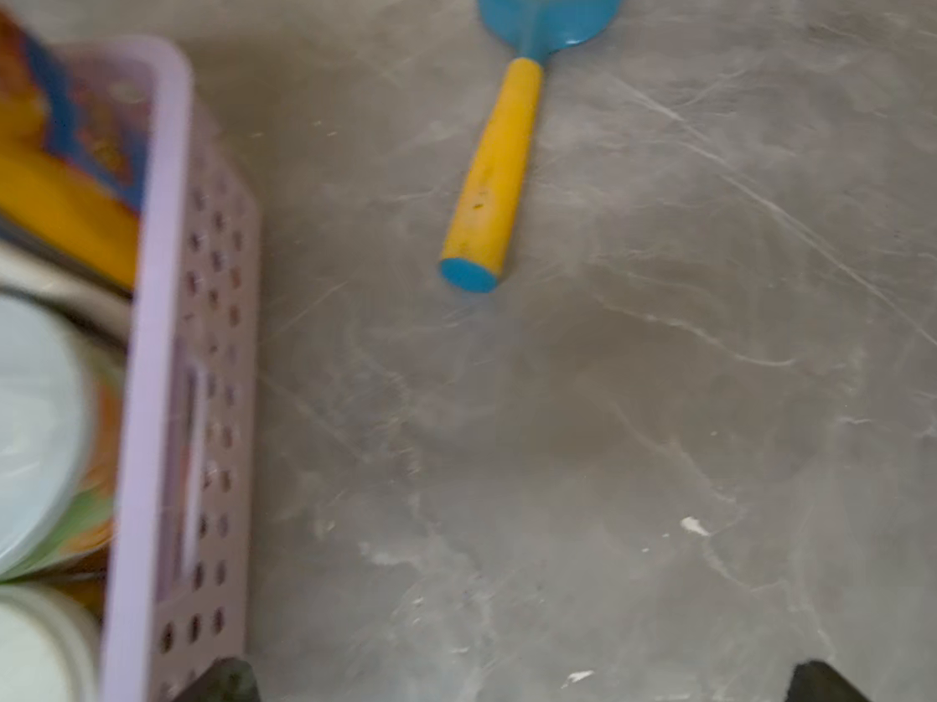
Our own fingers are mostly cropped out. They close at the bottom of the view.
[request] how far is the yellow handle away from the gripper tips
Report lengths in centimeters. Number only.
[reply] 18.0
